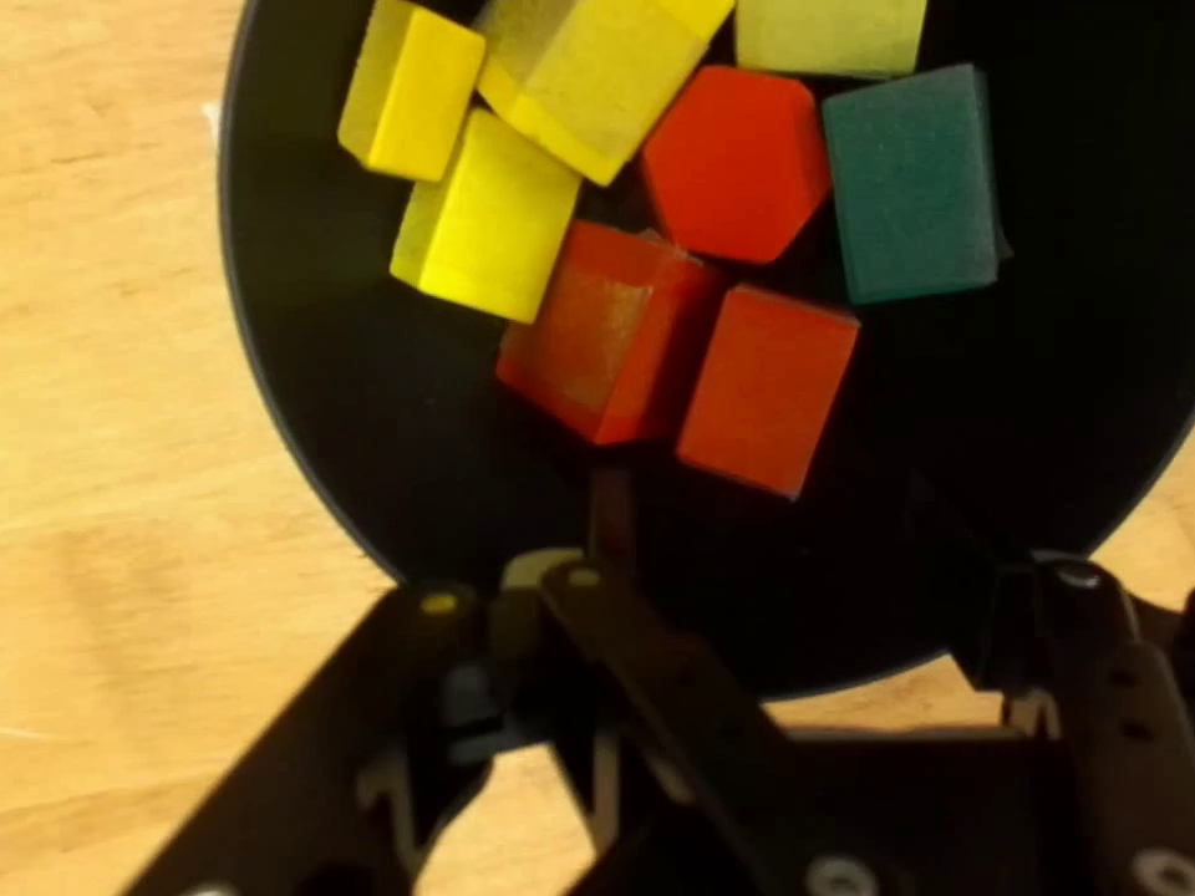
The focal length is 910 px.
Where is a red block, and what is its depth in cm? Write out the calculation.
Position in the image: (735, 151)
Opposite edges: (680, 245), (799, 82)
Span in pixels = sqrt((799 - 680)^2 + (245 - 82)^2) = 202 px
Physical span: about 3.8 cm
Depth = focal length * physical span / span in pixels = 910 * 3.8 / 202 = 17.1 cm
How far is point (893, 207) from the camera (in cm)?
17.7
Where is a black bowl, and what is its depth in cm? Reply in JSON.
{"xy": [1028, 383], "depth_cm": 18.9}
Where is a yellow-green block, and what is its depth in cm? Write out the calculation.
Position in the image: (420, 57)
Opposite edges: (352, 74), (466, 108)
Span in pixels = sqrt((466 - 352)^2 + (108 - 74)^2) = 119 px
Physical span: about 2.0 cm
Depth = focal length * physical span / span in pixels = 910 * 2.0 / 119 = 15.3 cm
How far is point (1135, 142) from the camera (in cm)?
16.6
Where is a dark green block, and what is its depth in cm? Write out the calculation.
Position in the image: (906, 126)
Opposite edges: (900, 80), (931, 293)
Span in pixels = sqrt((931 - 900)^2 + (293 - 80)^2) = 215 px
Physical span: about 4.0 cm
Depth = focal length * physical span / span in pixels = 910 * 4.0 / 215 = 16.9 cm
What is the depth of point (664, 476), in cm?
21.4
